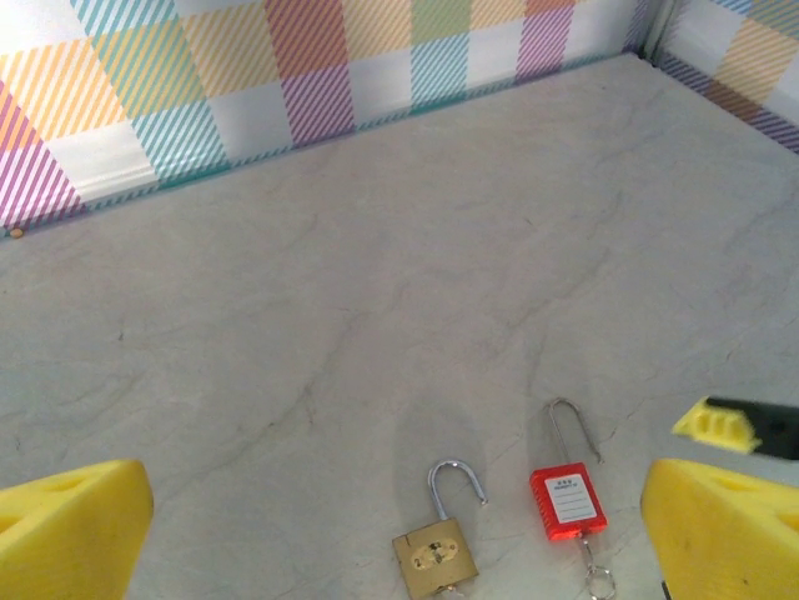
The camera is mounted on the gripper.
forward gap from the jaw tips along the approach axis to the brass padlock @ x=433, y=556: 0.149 m
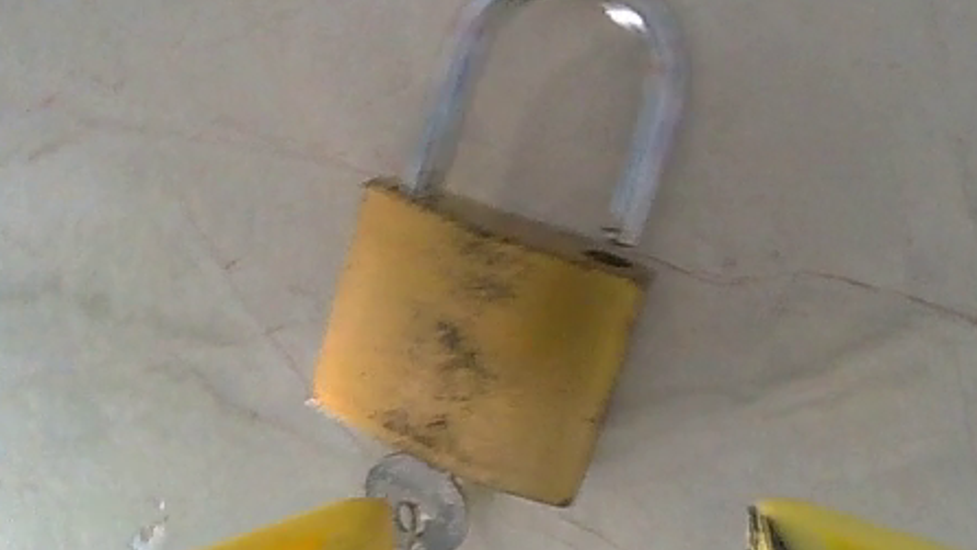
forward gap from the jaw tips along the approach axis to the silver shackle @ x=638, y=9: 0.070 m
